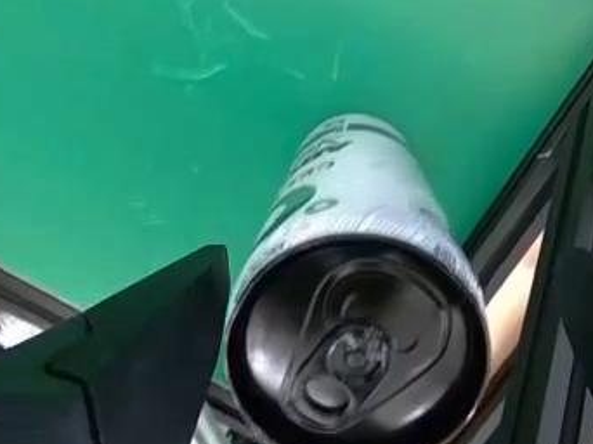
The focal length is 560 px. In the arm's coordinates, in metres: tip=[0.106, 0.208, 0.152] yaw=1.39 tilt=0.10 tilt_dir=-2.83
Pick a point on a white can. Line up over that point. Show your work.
White can: at (345, 292)
Spot straight below the gripper: (396, 267)
Gap right in the image ≈ -0.010 m
Gap up in the image ≈ 0.000 m
Image right, in the arm's axes = (cos(yaw), sin(yaw)) = (cos(1.39), sin(1.39)) = (0.180, 0.984)
Image up, in the arm's axes = (-sin(yaw), cos(yaw)) = (-0.984, 0.180)
Move = gap right · image right + gap up · image up = -0.010 · (0.180, 0.984) + 0.000 · (-0.984, 0.180) = (-0.002, -0.010) m
Goal = tip + move = (0.106, 0.208) + (-0.002, -0.010) = (0.104, 0.198) m
Distance to move = √((-0.002)² + (-0.010)²) = 0.010 m
Lined up already (within 0.02 m)? 0.010 < 0.02, so yes
